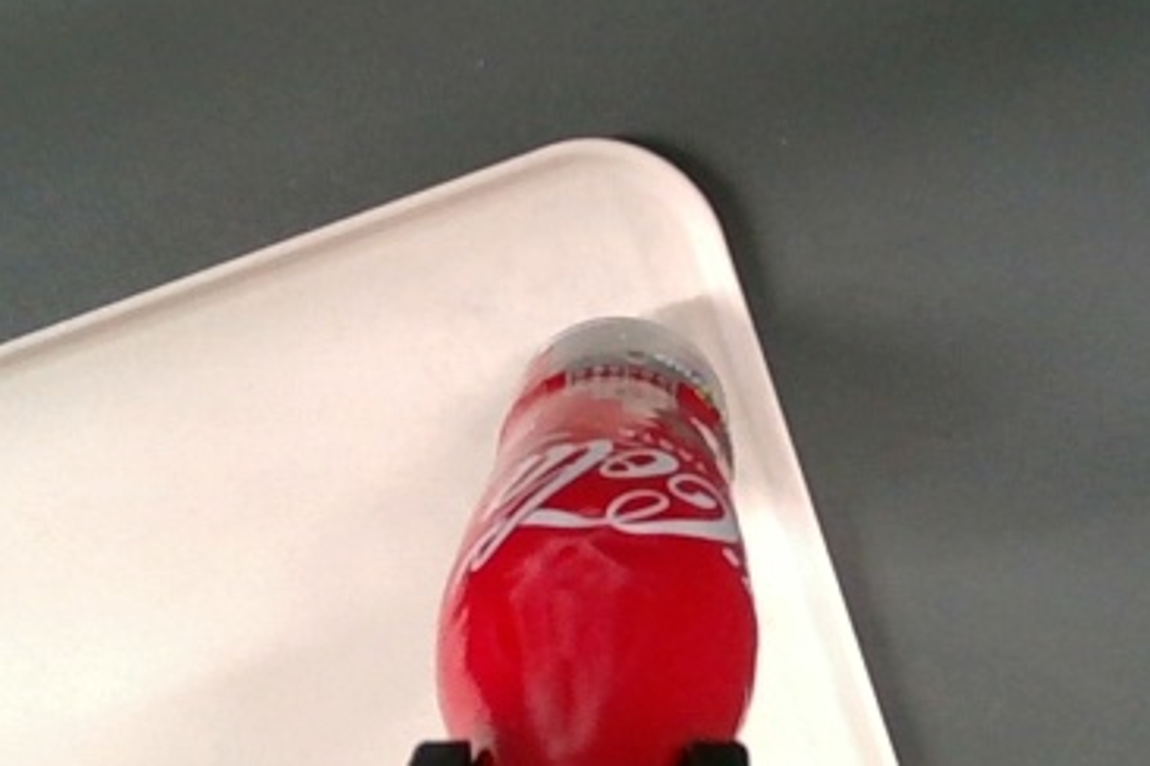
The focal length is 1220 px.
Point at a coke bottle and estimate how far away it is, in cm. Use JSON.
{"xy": [598, 601], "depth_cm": 17.0}
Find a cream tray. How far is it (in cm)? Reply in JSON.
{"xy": [32, 620], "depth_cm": 34.1}
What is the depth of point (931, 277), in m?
0.308
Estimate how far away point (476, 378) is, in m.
0.320
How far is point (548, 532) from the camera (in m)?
0.183
